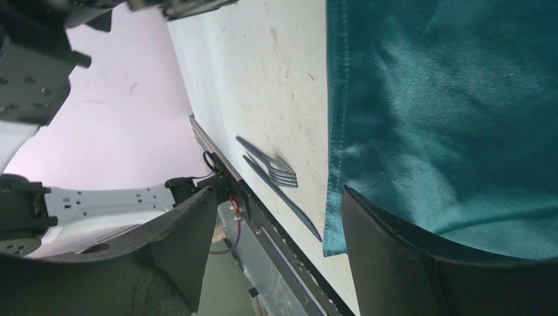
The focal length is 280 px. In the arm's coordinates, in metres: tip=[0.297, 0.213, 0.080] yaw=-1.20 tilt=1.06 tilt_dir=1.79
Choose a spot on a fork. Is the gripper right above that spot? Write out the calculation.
Fork: pixel (281, 174)
Spot straight below the gripper: (358, 155)
Gap right in the image: about -0.100 m
Gap up in the image: about -0.112 m
Image right, in the arm's axes = (cos(yaw), sin(yaw)) = (cos(-1.20), sin(-1.20)) = (0.362, -0.932)
Image up, in the arm's axes = (-sin(yaw), cos(yaw)) = (0.932, 0.362)
Move = gap right * image right + gap up * image up = -0.100 * (0.362, -0.932) + (-0.112) * (0.932, 0.362) = (-0.141, 0.053) m
New position = tip + move = (0.297, 0.213) + (-0.141, 0.053) = (0.156, 0.266) m
Distance to move = sqrt((-0.141)^2 + 0.053^2) = 0.151 m
Lined up (within 0.02 m)? 0.151 >= 0.02, so no
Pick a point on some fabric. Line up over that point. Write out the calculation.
Fabric: pixel (442, 66)
Spot straight below the gripper: (358, 155)
Gap right in the image: about 0.023 m
Gap up in the image: about 0.064 m
Image right, in the arm's axes = (cos(yaw), sin(yaw)) = (cos(-1.20), sin(-1.20)) = (0.362, -0.932)
Image up, in the arm's axes = (-sin(yaw), cos(yaw)) = (0.932, 0.362)
Move = gap right * image right + gap up * image up = 0.023 * (0.362, -0.932) + 0.064 * (0.932, 0.362) = (0.068, 0.002) m
New position = tip + move = (0.297, 0.213) + (0.068, 0.002) = (0.365, 0.215) m
Distance to move = sqrt(0.068^2 + 0.002^2) = 0.068 m
Lined up already (within 0.02 m)? 0.068 >= 0.02, so no
